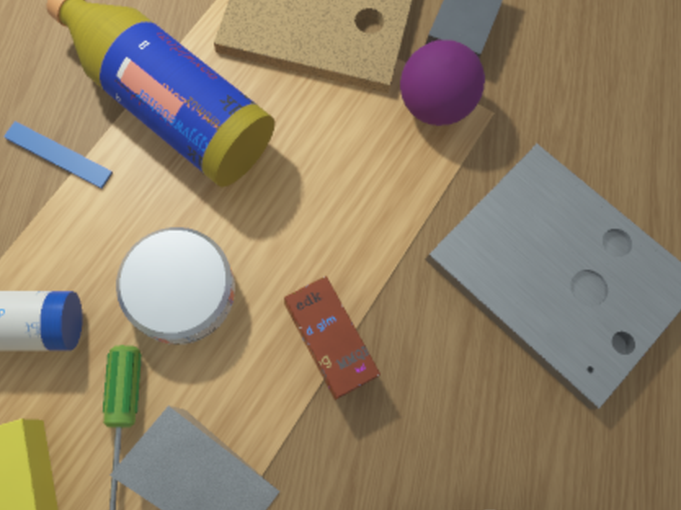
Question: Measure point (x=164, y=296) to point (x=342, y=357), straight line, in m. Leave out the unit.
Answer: 0.136

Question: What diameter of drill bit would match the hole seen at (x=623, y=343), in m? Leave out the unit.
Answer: 0.018

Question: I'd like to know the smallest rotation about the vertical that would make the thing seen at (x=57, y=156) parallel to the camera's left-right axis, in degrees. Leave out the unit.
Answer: 27

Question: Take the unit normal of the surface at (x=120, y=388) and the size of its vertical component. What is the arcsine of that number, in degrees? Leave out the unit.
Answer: 82

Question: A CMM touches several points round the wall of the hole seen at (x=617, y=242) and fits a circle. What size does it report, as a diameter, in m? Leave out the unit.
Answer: 0.023

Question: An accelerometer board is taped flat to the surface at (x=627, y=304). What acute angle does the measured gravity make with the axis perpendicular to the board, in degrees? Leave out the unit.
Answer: 0

